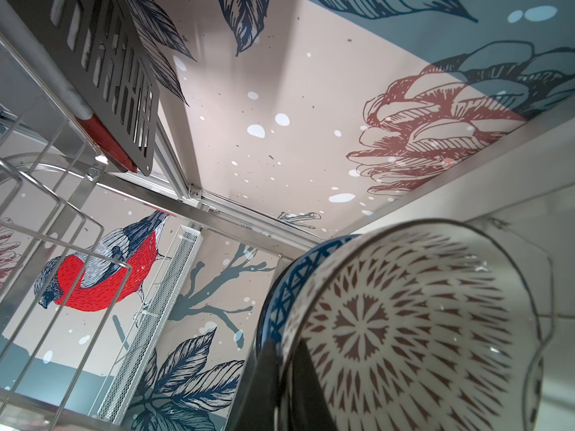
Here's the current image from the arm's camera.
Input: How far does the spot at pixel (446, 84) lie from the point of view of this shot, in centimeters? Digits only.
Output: 22.9
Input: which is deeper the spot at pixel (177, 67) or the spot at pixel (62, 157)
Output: spot at pixel (177, 67)
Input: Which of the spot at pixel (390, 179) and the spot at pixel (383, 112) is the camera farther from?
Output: spot at pixel (390, 179)
